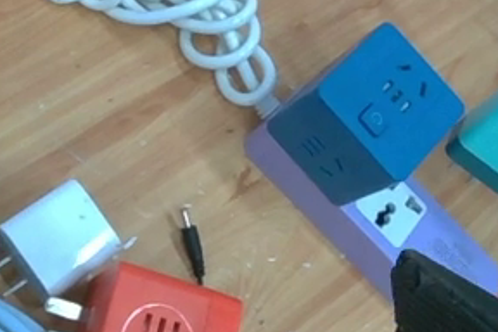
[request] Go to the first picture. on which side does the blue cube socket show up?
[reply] right
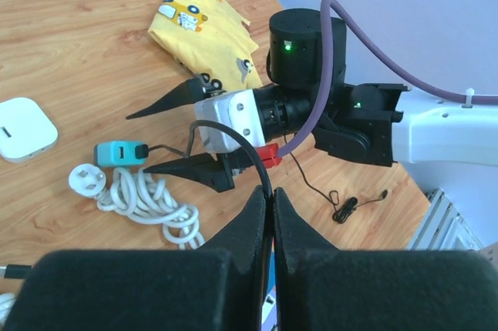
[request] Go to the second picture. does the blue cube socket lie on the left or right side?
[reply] left
